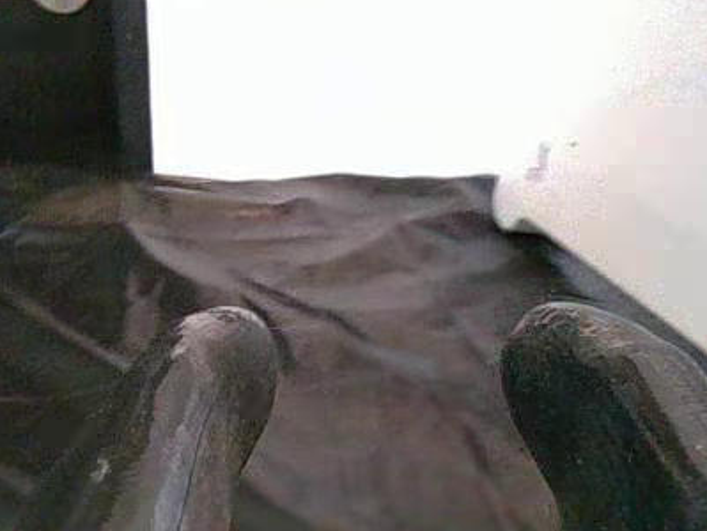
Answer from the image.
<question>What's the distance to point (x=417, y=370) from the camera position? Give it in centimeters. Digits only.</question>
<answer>35.0</answer>
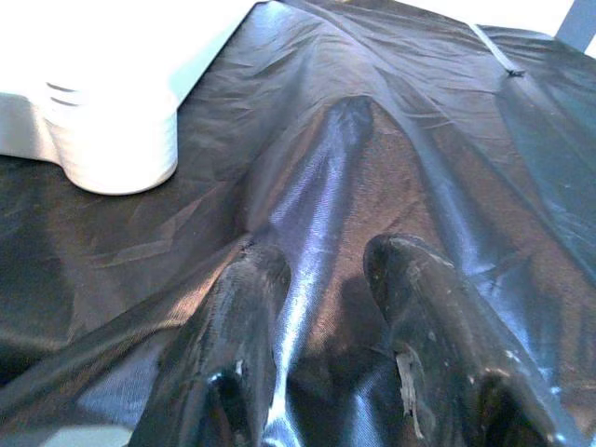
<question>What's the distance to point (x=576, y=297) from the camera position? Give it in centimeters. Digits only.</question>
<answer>13.1</answer>
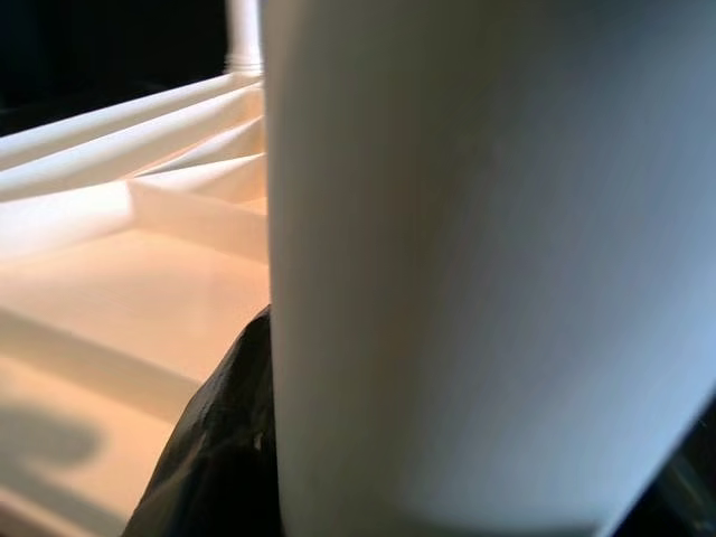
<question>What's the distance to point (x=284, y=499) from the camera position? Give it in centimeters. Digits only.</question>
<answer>6.4</answer>
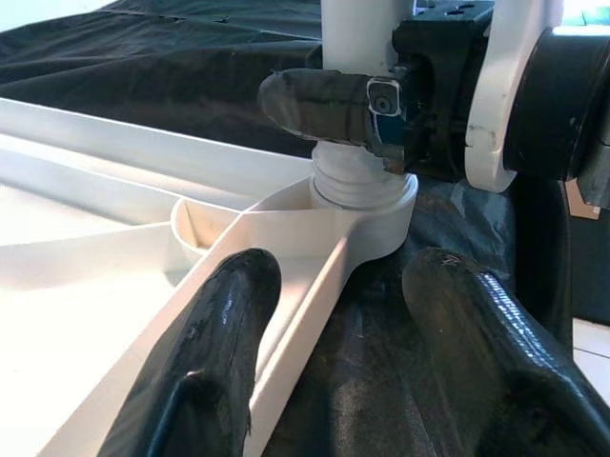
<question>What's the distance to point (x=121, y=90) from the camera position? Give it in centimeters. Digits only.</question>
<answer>34.4</answer>
